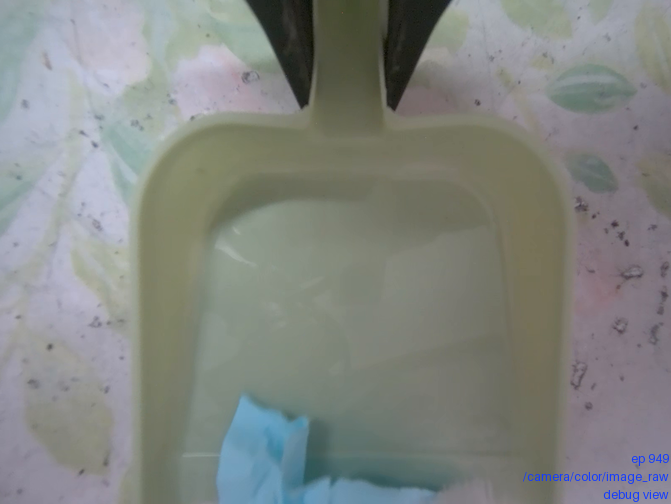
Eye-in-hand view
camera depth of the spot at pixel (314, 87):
8.0 cm
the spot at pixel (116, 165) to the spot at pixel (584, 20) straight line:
19.1 cm
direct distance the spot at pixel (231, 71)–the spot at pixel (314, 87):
5.0 cm
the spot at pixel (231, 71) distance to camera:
11.1 cm
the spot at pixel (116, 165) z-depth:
10.7 cm
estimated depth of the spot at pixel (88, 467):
9.6 cm
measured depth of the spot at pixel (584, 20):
11.4 cm
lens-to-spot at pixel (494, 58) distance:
11.2 cm
